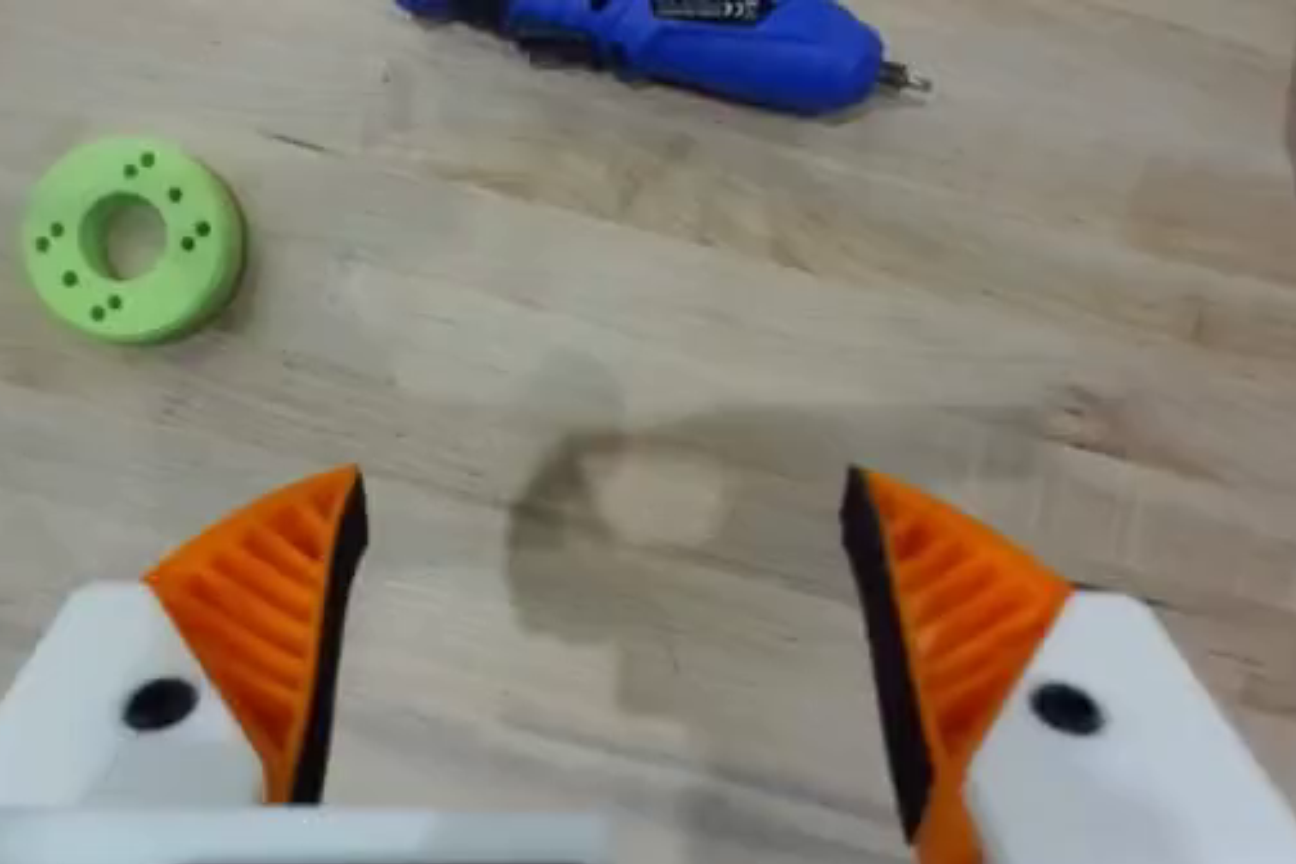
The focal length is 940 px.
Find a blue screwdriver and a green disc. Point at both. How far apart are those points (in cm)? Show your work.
Blue screwdriver: at (783, 55), depth ≈ 38.0 cm
Green disc: at (119, 171), depth ≈ 40.2 cm
Difference across the image ≈ 28.3 cm
Depth difference = 40.2 - 38.0 = 2.2 cm
Straight-line distance = sqrt(difference across the image^2 + depth difference^2) = sqrt(28.3^2 + 2.2^2) = 28.4 cm
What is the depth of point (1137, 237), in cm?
41.6
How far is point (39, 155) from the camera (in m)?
0.42
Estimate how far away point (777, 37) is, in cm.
37.8
